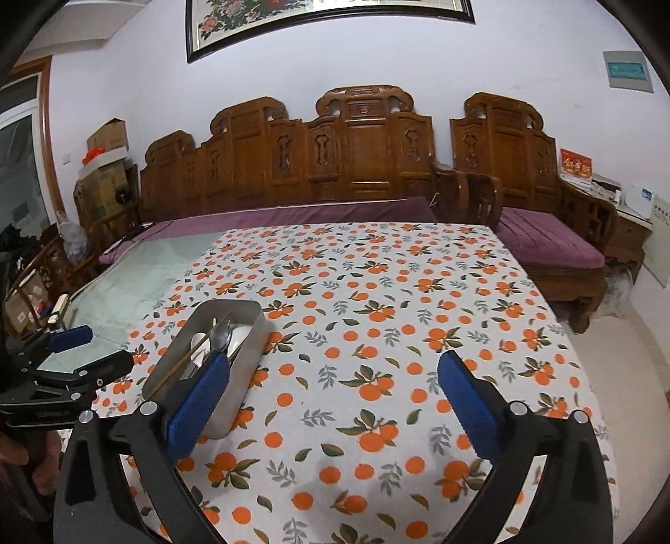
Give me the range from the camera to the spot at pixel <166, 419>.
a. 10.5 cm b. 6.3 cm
b
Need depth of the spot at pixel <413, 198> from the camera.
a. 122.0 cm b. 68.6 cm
a
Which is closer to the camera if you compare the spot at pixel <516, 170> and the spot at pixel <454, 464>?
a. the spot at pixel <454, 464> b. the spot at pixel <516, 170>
a
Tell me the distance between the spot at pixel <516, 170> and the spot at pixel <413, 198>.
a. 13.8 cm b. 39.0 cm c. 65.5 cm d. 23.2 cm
c
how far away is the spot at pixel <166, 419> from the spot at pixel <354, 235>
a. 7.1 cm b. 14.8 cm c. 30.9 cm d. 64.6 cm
d
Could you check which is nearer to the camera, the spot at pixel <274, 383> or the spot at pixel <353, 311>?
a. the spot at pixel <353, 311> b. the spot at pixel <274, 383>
b
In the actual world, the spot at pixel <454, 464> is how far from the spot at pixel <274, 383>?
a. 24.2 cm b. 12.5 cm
a
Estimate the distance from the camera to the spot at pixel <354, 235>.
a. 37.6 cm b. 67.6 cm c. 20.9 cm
b
